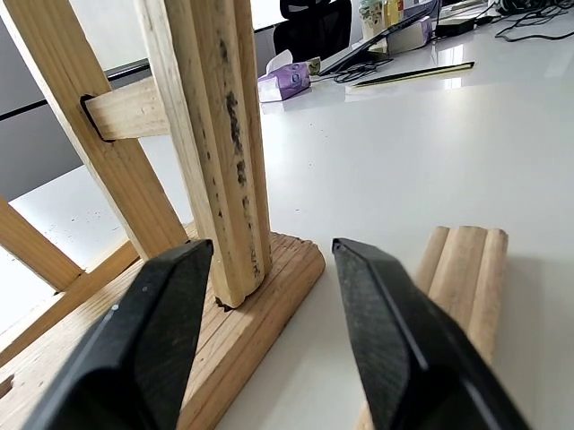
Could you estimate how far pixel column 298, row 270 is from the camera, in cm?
Around 16.3cm.
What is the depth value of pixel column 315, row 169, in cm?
Around 31.6cm.
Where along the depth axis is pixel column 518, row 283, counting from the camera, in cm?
Around 13.7cm.
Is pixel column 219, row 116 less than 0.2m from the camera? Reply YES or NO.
YES.
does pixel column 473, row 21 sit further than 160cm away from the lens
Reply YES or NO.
NO.
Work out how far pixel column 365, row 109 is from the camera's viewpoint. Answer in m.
Around 0.439m.
